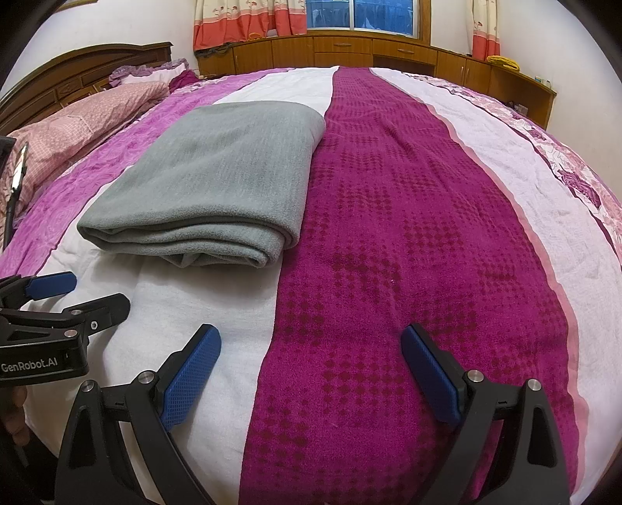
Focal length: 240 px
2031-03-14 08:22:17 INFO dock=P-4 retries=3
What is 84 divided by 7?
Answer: 84 divided by 7 is 12.
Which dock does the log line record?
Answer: Dock P-4
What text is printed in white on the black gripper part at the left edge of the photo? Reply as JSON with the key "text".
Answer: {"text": "GenRobot.AI"}
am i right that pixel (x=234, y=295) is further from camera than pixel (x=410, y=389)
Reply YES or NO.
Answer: YES
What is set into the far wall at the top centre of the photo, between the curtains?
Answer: It is a window.
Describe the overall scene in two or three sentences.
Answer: A bed with a purple and white cover fills most of the view, with a folded grey cloth lying on it and pink bedding near a dark wooden headboard. Wooden cabinets run along the far wall beneath a window with red and cream curtains. Black gripper jaws with blue pads reach in from the bottom and left edges.
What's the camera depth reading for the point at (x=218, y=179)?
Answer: about 12.7 centimeters
